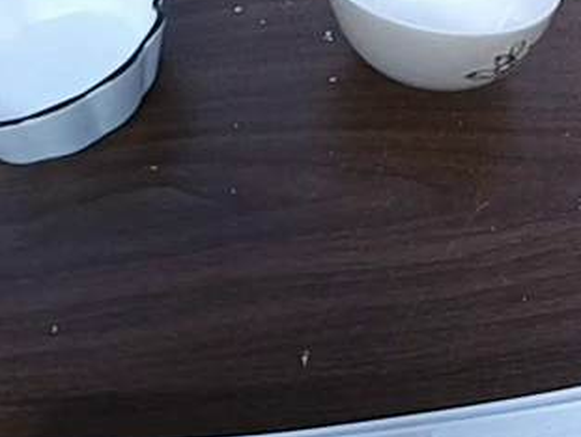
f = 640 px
Prompt: How far apart, point to point, are pixel [73, 282] and pixel [563, 303] (mm)? A rough figure will do.
Response: roughly 212 mm

Prompt: is pixel [340, 163] nearer to camera compared to pixel [563, 303]
(Y/N)
Response: N

Prompt: Estimate the distance that separates pixel [443, 225] and pixel [193, 394]. Use mm. A rough figure will do.
Response: I get 130 mm.

Prompt: Depth estimate for pixel [73, 282], please. Use mm. A rough figure will do.
Response: Maybe 266 mm.

Prompt: Pixel [443, 225] nearer to the lens than pixel [193, 394]? (Y/N)
Response: N

Prompt: distance from camera to pixel [176, 378] (mm)? A rough figure will do.
Response: Depth: 241 mm.

